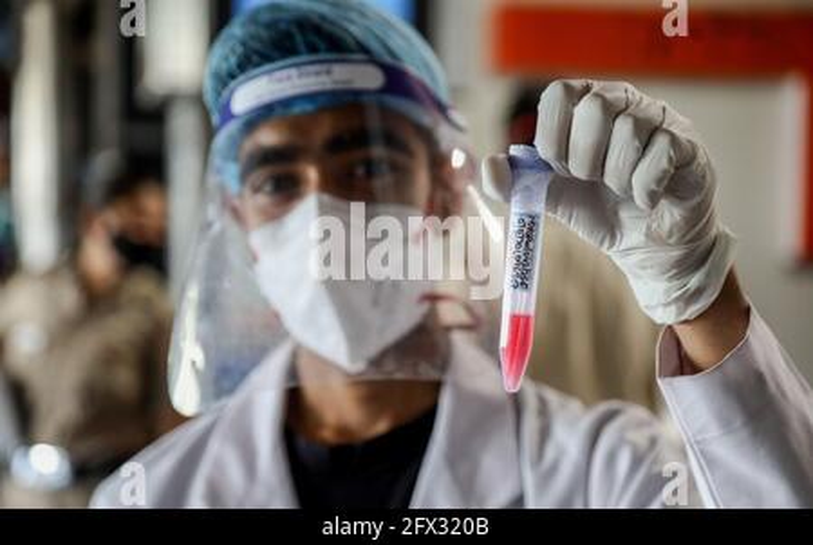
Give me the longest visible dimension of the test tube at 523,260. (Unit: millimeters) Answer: about 132 mm
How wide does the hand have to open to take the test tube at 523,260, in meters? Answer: about 0.019 m
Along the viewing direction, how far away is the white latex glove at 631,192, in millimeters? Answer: about 991 mm
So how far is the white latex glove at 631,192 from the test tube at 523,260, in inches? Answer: about 2.7 in
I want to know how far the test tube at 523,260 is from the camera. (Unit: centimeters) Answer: about 100.5 cm
